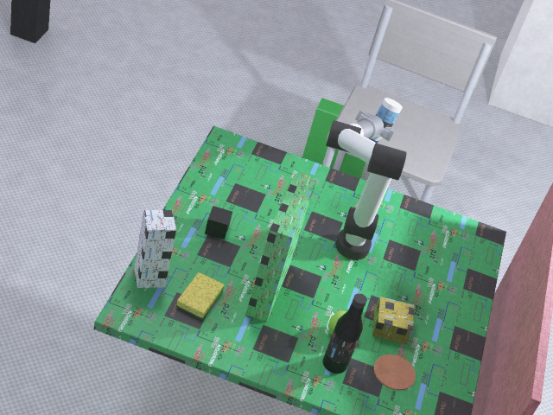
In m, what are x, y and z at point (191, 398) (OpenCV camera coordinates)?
(-0.274, 0.613, 3.284)

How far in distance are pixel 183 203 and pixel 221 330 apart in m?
0.429

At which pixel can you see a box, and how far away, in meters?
[280, 247], 2.274 meters

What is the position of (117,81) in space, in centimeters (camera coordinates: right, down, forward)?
(-68.6, -54.1, 439.5)

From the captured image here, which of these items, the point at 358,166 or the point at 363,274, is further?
the point at 358,166

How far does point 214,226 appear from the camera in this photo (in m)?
2.590

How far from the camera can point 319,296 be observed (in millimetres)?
2537

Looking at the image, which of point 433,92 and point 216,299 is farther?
point 433,92

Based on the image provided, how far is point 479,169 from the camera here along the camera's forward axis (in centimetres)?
447.3

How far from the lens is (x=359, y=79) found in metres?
4.784

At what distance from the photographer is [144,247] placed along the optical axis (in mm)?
2340

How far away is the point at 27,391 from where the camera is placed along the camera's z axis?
3176mm

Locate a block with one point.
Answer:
[219, 222]

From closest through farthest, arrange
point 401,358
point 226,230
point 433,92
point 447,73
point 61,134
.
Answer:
point 401,358 → point 226,230 → point 447,73 → point 61,134 → point 433,92

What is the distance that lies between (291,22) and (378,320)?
9.324 feet

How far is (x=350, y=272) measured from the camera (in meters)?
2.619

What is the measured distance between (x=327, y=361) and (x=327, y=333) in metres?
0.108

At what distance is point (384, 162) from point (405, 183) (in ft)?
6.428

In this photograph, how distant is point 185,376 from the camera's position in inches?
131.54
